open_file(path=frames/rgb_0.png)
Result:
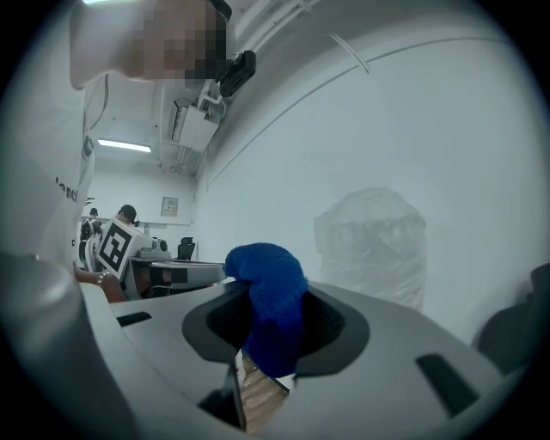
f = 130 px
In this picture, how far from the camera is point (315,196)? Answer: 22.7 in
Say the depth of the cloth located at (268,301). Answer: 2.9 in
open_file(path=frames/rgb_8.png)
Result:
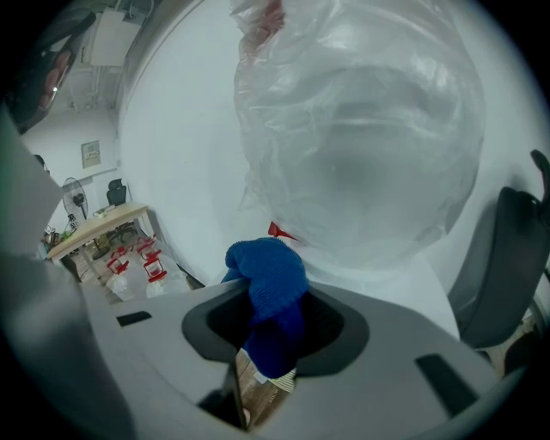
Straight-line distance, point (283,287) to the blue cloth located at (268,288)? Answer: 0.4 in
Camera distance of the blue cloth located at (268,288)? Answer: 3.0 in
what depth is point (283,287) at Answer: 3.1 in
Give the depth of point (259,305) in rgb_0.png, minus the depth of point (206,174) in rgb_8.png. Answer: -15.1 in
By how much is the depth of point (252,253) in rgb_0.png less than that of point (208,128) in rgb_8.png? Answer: 11.5 in
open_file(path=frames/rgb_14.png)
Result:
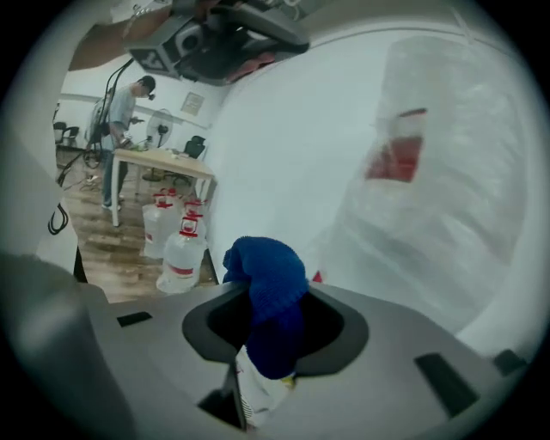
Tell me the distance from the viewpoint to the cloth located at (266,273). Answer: 3.2 in
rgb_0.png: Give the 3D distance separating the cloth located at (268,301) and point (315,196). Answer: 21.9 in
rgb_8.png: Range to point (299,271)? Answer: 3.4 in
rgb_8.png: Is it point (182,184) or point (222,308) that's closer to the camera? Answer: Point (222,308)
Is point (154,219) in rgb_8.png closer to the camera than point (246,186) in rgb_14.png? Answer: No
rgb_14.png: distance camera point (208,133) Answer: 101.5 in
